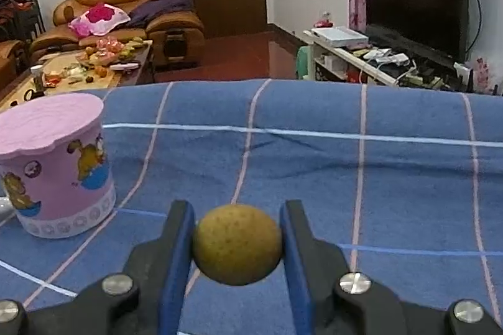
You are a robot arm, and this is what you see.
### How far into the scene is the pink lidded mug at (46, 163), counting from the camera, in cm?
22.7 cm

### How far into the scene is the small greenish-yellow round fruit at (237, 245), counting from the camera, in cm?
10.2 cm

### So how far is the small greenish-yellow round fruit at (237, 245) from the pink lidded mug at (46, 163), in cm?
17.6 cm

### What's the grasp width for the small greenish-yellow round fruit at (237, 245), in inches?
1.0 in

